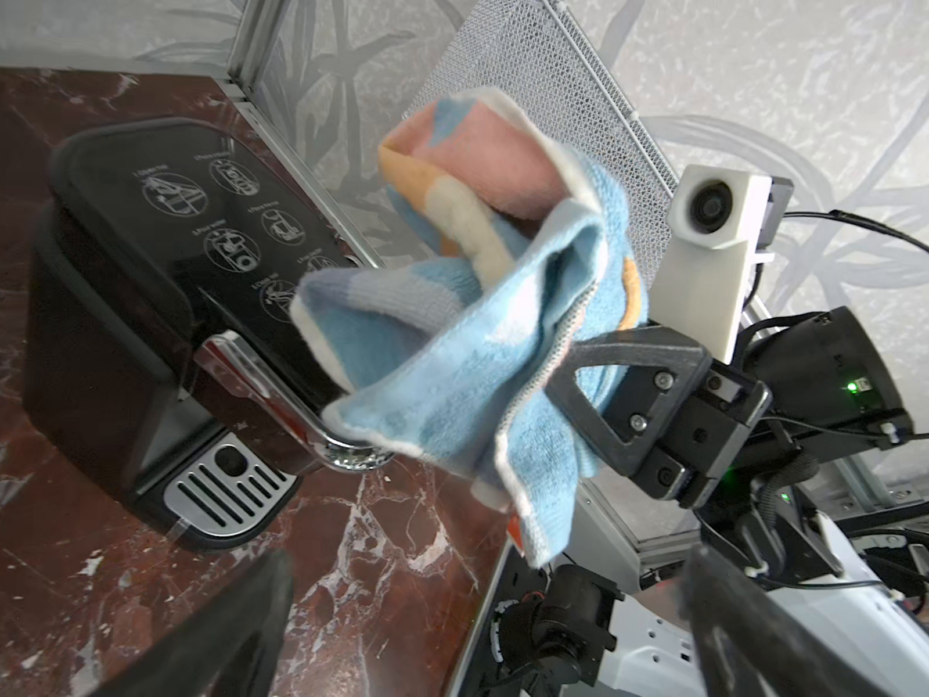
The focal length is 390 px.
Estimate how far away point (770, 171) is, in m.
0.434
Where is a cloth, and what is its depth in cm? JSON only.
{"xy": [440, 340], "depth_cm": 9.7}
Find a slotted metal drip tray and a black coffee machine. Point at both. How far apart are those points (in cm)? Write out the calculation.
Slotted metal drip tray: at (227, 489), depth: about 32.6 cm
Black coffee machine: at (181, 390), depth: about 20.2 cm
Difference in the image plane: about 10.8 cm
Depth difference = 32.6 - 20.2 = 12.4 cm
Total distance = sqrt(difference in the image plane^2 + depth difference^2) = sqrt(10.8^2 + 12.4^2) = 16.4 cm
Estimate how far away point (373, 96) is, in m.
0.564
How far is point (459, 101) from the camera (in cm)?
12.8
